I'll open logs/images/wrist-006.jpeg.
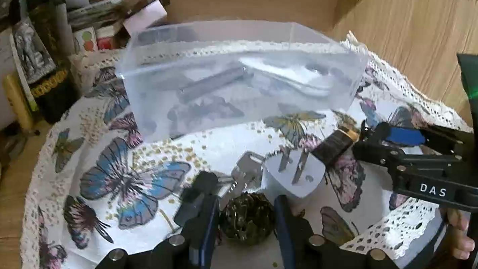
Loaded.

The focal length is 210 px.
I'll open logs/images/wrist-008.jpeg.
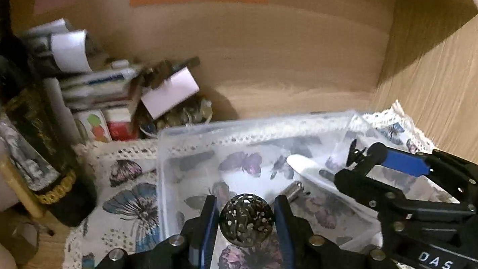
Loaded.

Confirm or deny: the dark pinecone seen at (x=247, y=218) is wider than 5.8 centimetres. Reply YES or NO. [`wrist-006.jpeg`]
NO.

